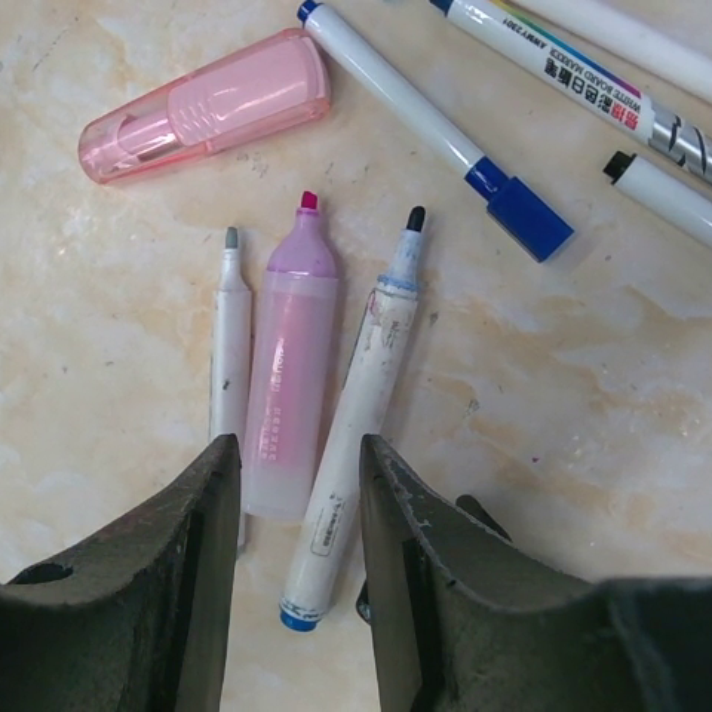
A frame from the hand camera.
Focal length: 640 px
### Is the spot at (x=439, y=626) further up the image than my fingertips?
No.

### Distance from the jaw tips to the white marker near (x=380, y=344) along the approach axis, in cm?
4.6

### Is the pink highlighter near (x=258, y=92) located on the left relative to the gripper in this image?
Yes.

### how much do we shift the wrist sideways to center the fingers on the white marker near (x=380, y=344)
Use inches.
right 0.9

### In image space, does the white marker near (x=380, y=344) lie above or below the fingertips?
Above.

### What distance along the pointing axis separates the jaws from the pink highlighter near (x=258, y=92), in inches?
4.1

